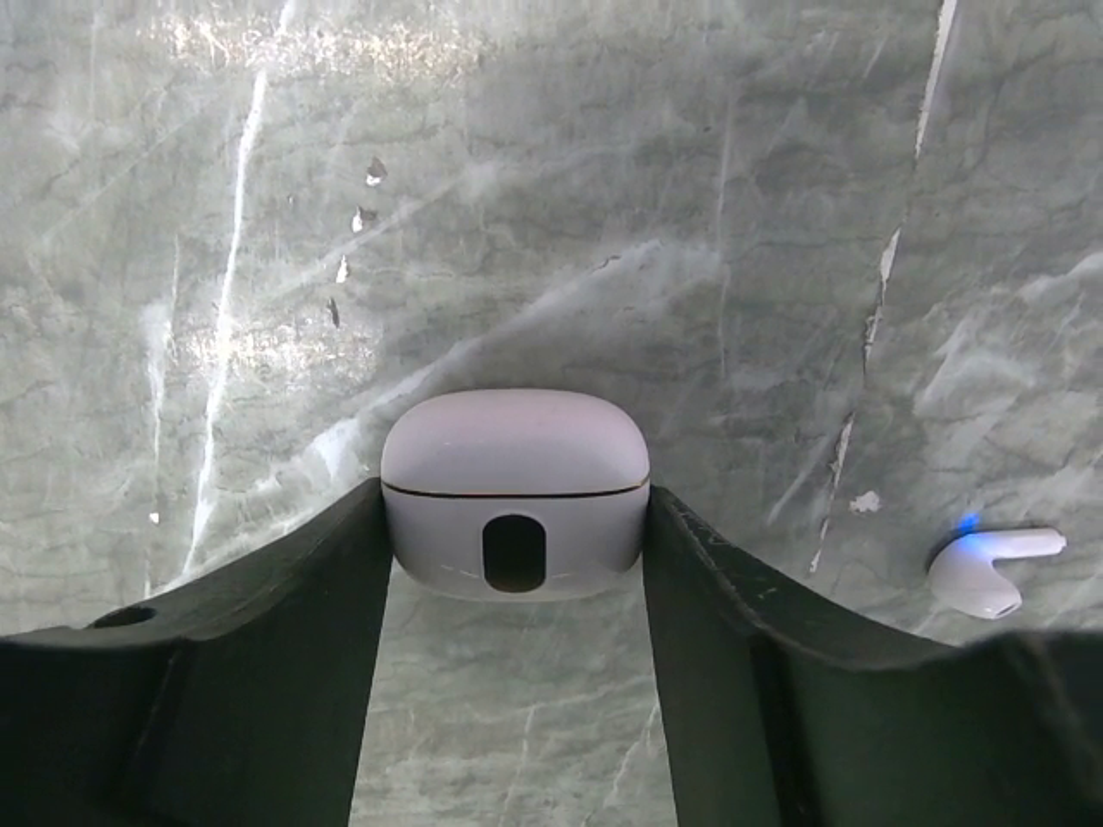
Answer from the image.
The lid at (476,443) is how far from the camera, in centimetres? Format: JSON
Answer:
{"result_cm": 12.5}
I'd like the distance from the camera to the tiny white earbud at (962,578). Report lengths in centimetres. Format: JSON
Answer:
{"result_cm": 15.4}
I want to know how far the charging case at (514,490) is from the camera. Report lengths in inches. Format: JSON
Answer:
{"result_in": 4.9}
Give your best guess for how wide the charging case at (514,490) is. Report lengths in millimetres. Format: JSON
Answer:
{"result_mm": 52}
